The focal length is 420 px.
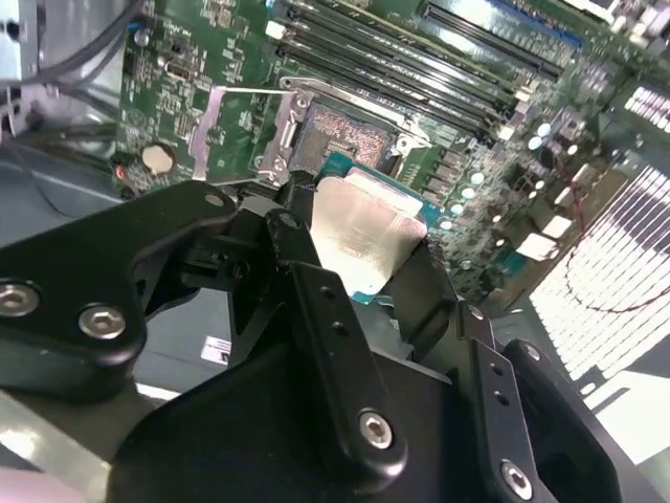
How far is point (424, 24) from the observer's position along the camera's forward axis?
0.232 meters

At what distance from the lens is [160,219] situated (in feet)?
0.283

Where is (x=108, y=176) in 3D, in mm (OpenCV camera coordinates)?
(-168, -54, 308)

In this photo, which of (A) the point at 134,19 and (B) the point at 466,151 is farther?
(B) the point at 466,151

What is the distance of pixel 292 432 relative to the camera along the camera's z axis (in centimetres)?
6.4

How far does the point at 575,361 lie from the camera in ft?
0.798

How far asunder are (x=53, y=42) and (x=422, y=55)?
8.95 inches

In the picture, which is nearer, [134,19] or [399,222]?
[399,222]

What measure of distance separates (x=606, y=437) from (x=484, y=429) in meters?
0.037

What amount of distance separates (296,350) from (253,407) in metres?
0.015

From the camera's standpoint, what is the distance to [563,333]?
26.0 centimetres

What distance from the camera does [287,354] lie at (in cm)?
7.7

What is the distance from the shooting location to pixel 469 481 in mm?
67

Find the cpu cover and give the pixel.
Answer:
(201, 136)

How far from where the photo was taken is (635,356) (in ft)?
0.670

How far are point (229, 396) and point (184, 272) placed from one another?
0.139 feet

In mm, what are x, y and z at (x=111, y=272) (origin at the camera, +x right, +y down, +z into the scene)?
(-36, 4, 68)
